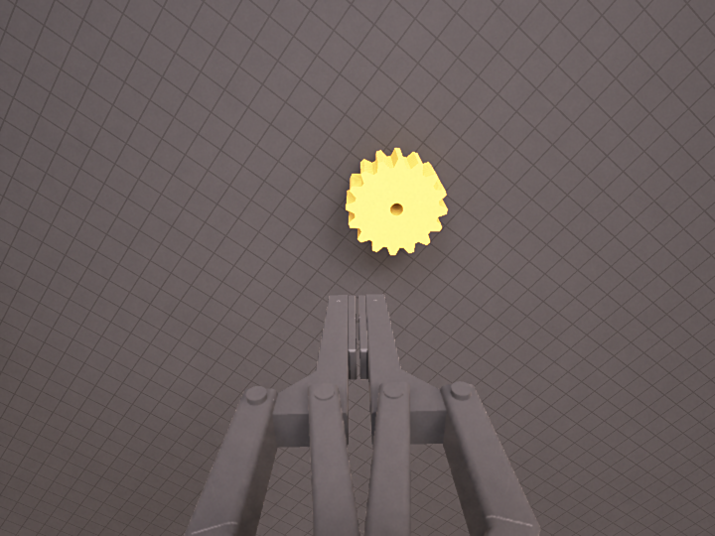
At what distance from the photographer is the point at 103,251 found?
26.8 centimetres

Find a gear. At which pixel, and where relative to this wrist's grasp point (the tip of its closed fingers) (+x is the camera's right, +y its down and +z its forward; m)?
(389, 191), offset (0.016, -0.050, 0.080)

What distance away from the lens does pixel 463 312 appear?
0.287m

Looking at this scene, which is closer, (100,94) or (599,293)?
(100,94)

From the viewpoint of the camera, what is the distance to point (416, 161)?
226mm

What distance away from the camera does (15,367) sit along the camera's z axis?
305mm

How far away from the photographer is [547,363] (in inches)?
11.99

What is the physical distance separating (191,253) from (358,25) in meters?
0.151

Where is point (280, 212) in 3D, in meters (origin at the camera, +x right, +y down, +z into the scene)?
(-0.042, -0.030, 0.257)

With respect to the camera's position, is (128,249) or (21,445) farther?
(21,445)

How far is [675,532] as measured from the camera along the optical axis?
0.382 m

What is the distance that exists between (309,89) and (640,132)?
0.168 meters

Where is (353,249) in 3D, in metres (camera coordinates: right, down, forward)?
(-0.003, -0.010, 0.268)

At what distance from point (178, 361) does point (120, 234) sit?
0.297 ft

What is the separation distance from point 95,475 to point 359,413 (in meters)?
0.207

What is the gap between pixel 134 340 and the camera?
29.6 cm

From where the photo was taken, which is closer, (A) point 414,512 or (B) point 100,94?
(B) point 100,94

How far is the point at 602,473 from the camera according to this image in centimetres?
35.1
